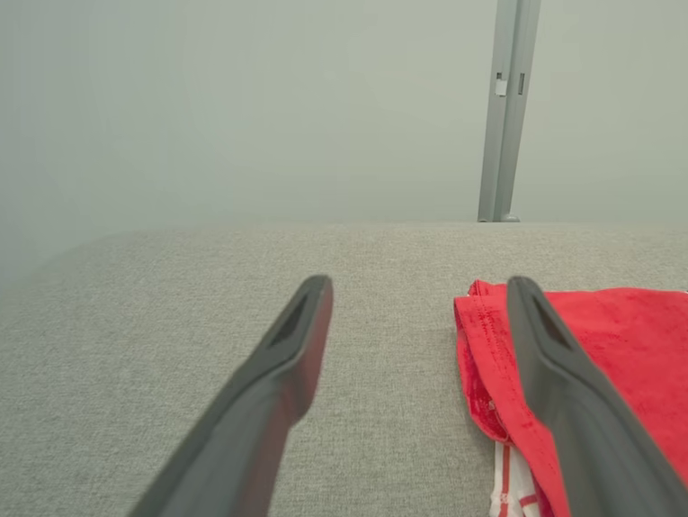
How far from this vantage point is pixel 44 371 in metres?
0.32

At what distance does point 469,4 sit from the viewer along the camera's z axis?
0.67 metres

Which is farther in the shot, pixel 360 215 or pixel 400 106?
pixel 360 215

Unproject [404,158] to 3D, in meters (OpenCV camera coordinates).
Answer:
(0.110, -0.183, 0.790)

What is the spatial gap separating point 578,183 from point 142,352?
2.566 ft

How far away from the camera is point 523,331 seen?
0.09 m

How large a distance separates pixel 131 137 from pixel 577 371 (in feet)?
2.86

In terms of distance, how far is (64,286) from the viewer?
1.414 ft

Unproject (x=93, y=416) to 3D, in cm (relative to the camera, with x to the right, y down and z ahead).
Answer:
(-15.0, 9.5, 28.0)

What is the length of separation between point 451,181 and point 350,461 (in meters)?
0.65

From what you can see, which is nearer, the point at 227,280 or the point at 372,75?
the point at 227,280

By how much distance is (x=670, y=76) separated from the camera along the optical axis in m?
0.69

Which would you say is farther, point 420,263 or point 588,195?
point 588,195

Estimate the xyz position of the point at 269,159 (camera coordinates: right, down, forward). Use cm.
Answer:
(-13.1, -17.7, 80.9)

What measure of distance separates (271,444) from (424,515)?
0.17 metres

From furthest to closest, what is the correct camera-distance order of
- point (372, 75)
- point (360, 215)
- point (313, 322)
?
point (360, 215) → point (372, 75) → point (313, 322)

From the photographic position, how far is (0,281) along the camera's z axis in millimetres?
964

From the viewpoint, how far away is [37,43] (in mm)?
748

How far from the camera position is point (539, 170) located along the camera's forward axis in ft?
2.59

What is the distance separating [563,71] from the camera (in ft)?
2.32

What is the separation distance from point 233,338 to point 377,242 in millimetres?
184

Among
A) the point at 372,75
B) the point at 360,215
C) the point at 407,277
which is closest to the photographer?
the point at 407,277

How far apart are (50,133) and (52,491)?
75.6 centimetres
